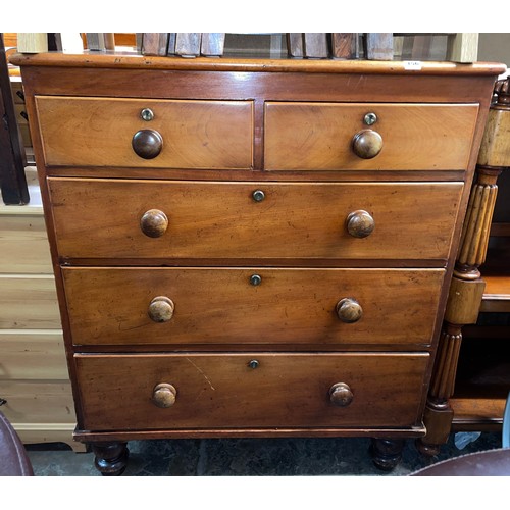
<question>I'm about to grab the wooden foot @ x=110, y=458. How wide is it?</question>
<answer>0.1 m.</answer>
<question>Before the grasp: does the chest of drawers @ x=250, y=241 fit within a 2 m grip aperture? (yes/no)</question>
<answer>Yes.</answer>
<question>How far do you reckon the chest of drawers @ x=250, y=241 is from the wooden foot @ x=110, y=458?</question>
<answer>0.7 m.</answer>
